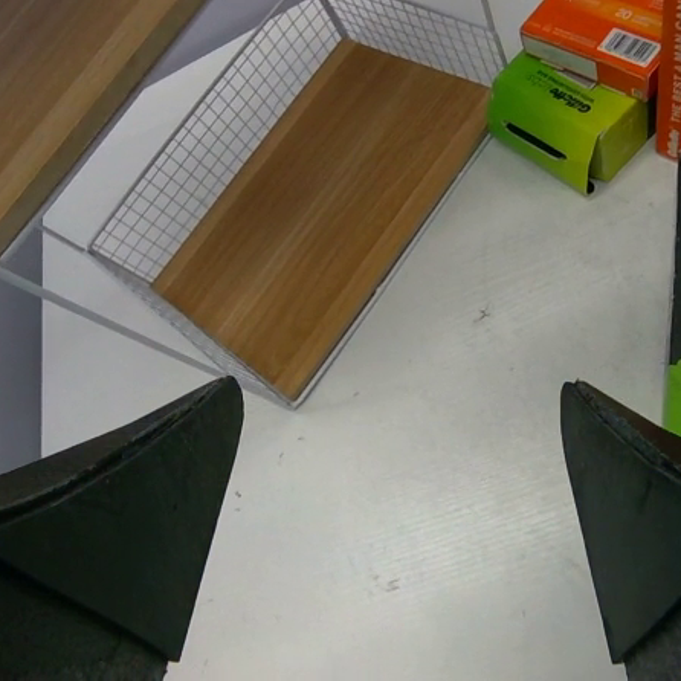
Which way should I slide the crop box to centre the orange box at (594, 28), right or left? right
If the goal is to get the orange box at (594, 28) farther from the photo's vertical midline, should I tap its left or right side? left
